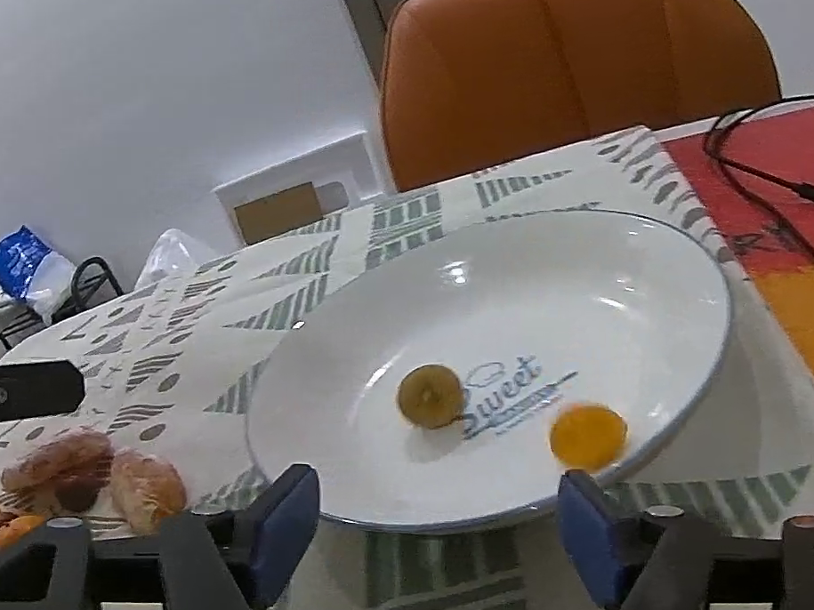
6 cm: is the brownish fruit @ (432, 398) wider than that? No
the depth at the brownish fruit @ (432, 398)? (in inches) I'd estimate 10.7 in.
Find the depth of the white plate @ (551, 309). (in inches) Roughly 12.5 in.
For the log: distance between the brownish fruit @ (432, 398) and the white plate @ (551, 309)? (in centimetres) Estimated: 8.2 cm.
